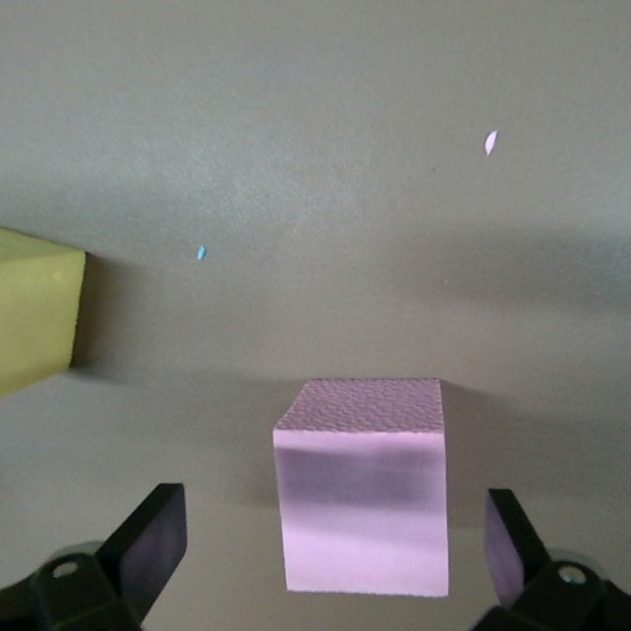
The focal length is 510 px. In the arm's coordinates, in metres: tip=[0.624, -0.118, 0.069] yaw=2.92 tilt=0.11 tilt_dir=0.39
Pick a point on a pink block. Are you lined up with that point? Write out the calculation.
Pink block: at (359, 443)
Where the gripper would land: (342, 491)
Gap right in the picture ≈ 0.006 m
Gap up in the picture ≈ 0.018 m
Picture right, in the arm's axes = (cos(yaw), sin(yaw)) = (cos(2.92), sin(2.92)) = (-0.976, 0.220)
Picture up, in the arm's axes = (-sin(yaw), cos(yaw)) = (-0.220, -0.976)
Move = gap right * picture right + gap up * picture up = 0.006 * (-0.976, 0.220) + 0.018 * (-0.220, -0.976) = (-0.010, -0.016) m
Goal = tip + move = (0.624, -0.118) + (-0.010, -0.016) = (0.614, -0.134) m
Distance to move = sqrt((-0.010)^2 + (-0.016)^2) = 0.019 m
Lined up (within 0.02 m)? 0.019 < 0.02, so yes
